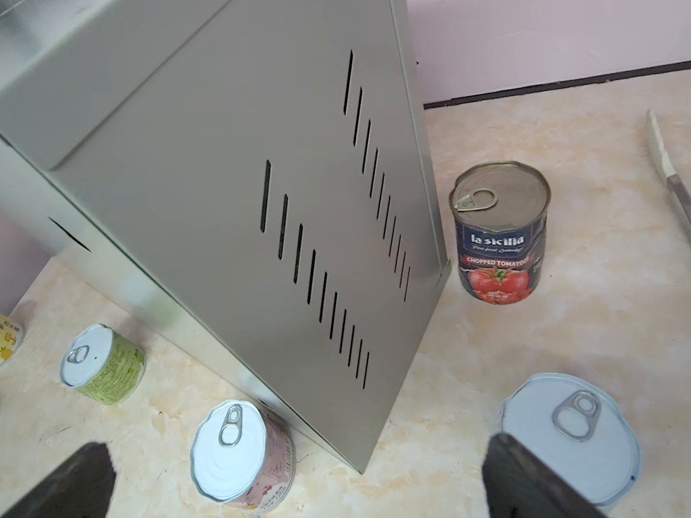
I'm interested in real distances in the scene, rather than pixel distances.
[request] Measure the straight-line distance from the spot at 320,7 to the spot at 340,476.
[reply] Estimated: 33.6cm.
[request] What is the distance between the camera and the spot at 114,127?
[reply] It's about 10.2cm away.
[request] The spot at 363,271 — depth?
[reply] Somewhere near 26.1cm.
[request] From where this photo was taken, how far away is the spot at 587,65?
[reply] I'd say 55.6cm.
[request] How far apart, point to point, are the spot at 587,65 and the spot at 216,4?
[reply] About 59.2cm apart.
